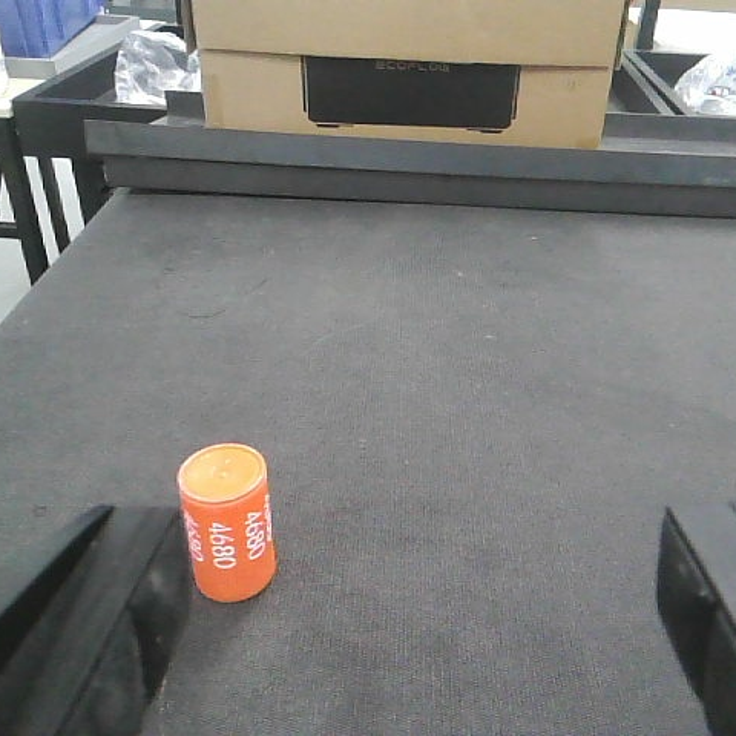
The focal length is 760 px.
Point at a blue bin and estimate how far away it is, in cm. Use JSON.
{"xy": [37, 29], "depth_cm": 133.1}
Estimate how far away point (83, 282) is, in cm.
71.1
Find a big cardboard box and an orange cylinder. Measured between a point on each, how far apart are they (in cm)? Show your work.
Big cardboard box: at (514, 72), depth ≈ 83.7 cm
Orange cylinder: at (224, 486), depth ≈ 38.0 cm
Offset in the image plane ≈ 41.7 cm
Depth offset = 83.7 - 38.0 = 45.7 cm
Total distance = sqrt(offset in the image plane^2 + depth offset^2) = sqrt(41.7^2 + 45.7^2) = 61.9 cm
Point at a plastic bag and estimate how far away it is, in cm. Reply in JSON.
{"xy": [726, 85], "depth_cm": 150.8}
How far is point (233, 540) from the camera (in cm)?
38.7
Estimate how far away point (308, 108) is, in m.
0.85
